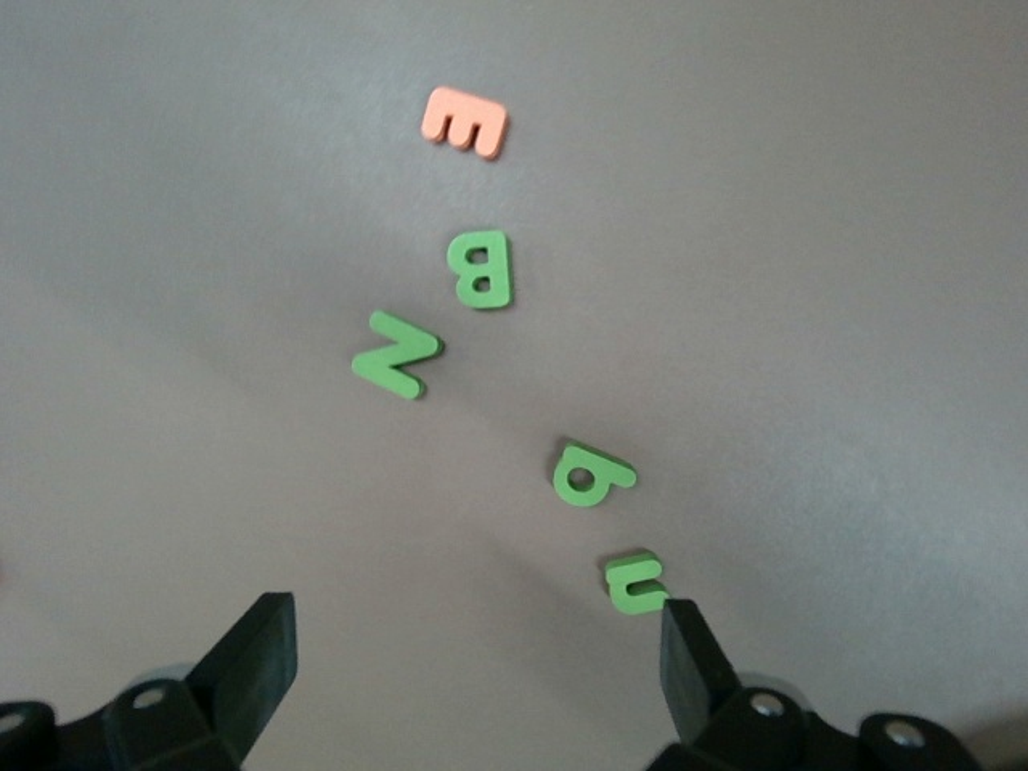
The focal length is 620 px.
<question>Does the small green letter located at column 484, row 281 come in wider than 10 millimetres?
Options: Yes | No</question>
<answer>Yes</answer>
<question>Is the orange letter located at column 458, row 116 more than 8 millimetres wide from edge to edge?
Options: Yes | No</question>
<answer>Yes</answer>
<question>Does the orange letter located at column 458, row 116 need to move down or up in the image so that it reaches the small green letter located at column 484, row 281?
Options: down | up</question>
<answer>down</answer>
